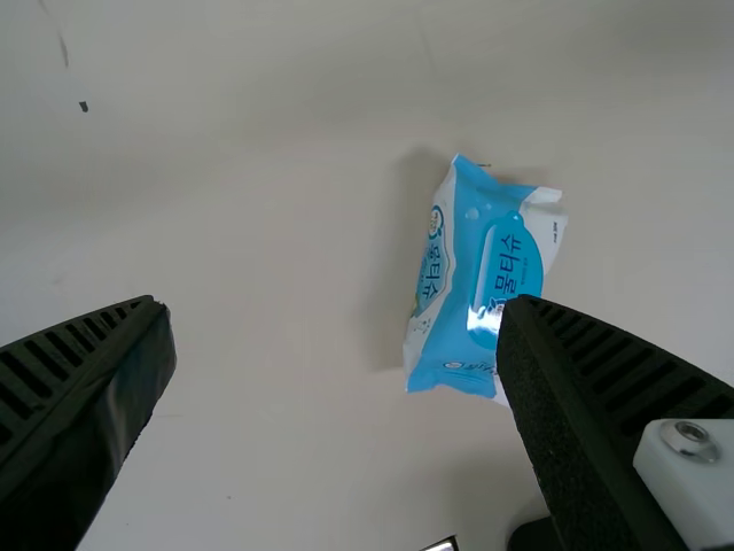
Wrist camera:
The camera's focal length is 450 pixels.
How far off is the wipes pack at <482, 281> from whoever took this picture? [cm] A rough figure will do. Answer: 26 centimetres
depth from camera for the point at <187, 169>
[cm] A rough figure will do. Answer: 28 centimetres
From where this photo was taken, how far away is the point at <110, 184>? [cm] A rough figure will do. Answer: 27 centimetres
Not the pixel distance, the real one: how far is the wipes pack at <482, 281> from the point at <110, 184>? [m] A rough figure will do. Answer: 0.23 metres
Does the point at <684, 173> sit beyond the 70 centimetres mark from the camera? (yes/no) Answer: no
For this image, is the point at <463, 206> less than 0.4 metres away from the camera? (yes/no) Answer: yes
